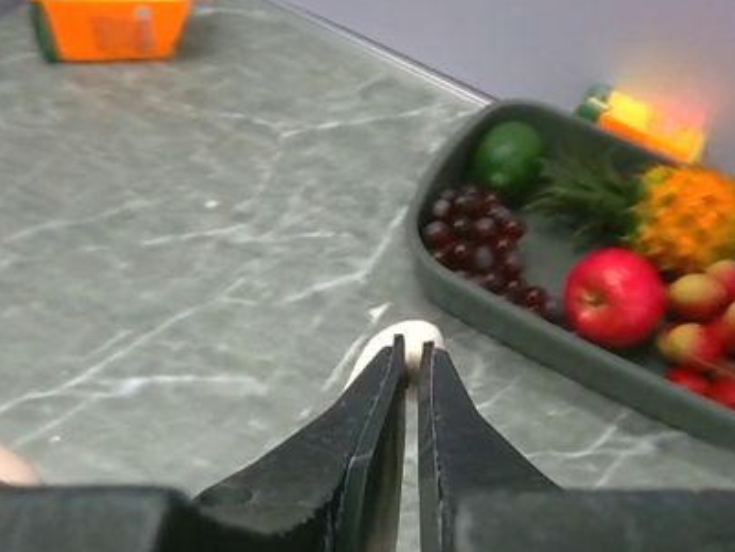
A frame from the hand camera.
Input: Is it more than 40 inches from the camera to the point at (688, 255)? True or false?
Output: False
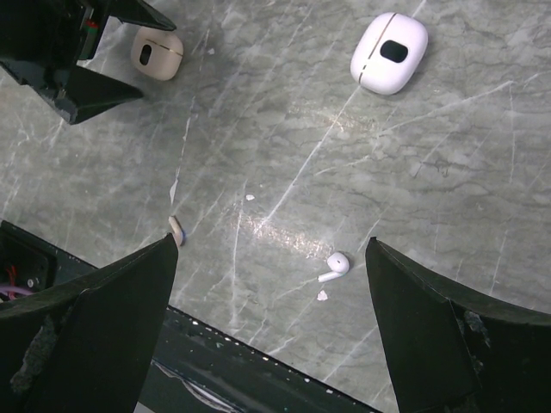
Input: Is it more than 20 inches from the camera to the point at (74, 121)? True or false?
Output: False
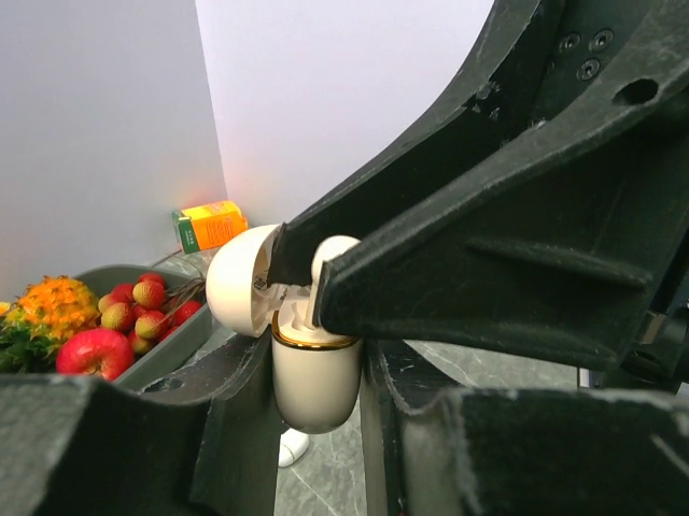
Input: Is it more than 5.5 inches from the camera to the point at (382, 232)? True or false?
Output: False
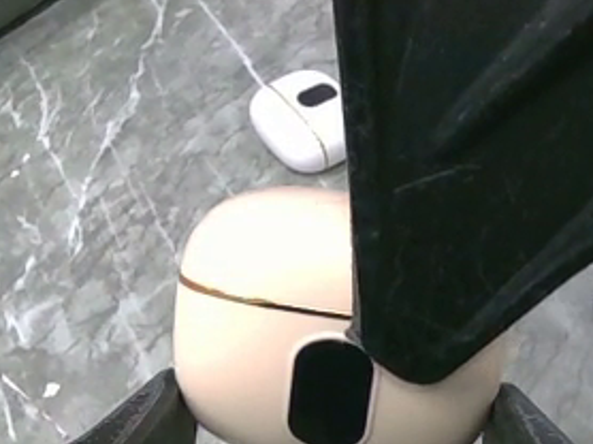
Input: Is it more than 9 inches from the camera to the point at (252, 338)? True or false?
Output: False
